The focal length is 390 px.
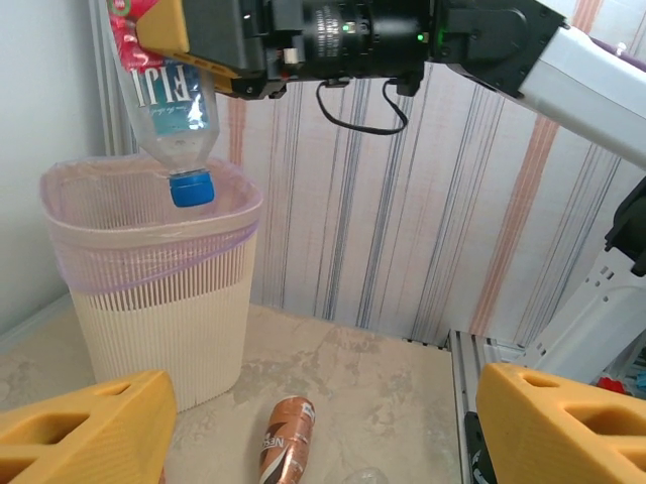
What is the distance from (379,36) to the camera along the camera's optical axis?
0.275 meters

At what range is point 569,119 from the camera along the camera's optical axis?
0.984 feet

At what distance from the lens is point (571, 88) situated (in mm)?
287

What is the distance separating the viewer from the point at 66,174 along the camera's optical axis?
1.816 ft

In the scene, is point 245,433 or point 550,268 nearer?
point 245,433

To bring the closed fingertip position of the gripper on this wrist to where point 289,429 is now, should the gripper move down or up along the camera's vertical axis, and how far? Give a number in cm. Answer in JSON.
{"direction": "down", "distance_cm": 19.7}

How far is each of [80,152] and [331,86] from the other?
0.693 metres

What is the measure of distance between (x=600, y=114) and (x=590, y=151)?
393 mm

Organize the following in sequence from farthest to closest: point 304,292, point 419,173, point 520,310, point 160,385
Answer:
point 304,292
point 520,310
point 419,173
point 160,385

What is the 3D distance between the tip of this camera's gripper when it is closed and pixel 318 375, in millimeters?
582

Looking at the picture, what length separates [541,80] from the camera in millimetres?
285

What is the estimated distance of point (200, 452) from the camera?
0.501 metres

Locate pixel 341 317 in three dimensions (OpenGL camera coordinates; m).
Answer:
(0.049, -0.167, -0.849)

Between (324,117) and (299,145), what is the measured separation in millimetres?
70

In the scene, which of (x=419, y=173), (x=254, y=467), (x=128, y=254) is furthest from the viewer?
(x=419, y=173)

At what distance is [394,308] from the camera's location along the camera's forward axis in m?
0.810

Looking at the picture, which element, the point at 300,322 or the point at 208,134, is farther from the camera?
the point at 300,322

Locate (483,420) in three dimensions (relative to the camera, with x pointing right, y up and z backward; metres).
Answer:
(0.039, -0.042, -0.091)

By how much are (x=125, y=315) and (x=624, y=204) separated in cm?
54.1

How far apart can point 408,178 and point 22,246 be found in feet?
2.333

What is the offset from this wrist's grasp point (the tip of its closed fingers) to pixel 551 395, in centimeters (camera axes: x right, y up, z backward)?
(4.3, 0.5, 2.1)

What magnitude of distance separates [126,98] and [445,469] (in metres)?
0.561

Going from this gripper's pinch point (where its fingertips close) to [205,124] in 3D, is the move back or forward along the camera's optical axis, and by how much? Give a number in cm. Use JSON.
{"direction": "forward", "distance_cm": 18.9}

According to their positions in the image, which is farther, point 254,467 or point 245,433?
point 245,433

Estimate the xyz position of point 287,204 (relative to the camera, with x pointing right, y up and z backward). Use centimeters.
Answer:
(-6.2, 6.9, -77.7)

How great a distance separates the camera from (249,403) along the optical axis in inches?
22.78

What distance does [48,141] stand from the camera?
2.355ft
